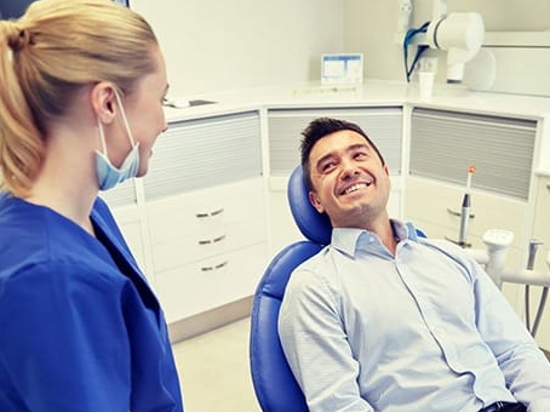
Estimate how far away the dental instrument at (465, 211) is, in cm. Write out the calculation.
Opposite edges: (469, 165), (462, 247)
Physical size ≈ 22.5 cm
Size in pixels = √((469 - 462)² + (247 - 165)²) = 82 px
Focal length ≈ 620 px
Depth = focal length · physical size / size in pixels = 620 · 22.5 / 82 = 170.1 cm
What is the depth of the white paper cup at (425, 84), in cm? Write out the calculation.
Opposite edges: (426, 71), (425, 98)
Physical size ≈ 12.0 cm
Size in pixels = √((426 - 425)² + (98 - 71)²) = 27 px
Depth = focal length · physical size / size in pixels = 620 · 12.0 / 27 = 275.6 cm
